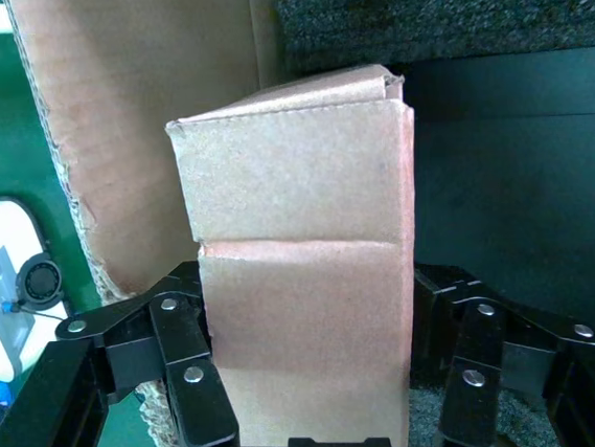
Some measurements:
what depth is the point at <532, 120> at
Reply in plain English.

Around 0.297 m.

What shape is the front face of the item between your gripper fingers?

Roughly rectangular

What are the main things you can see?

Cardboard pieces, black gripper fingers, dark textured material

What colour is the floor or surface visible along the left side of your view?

Green

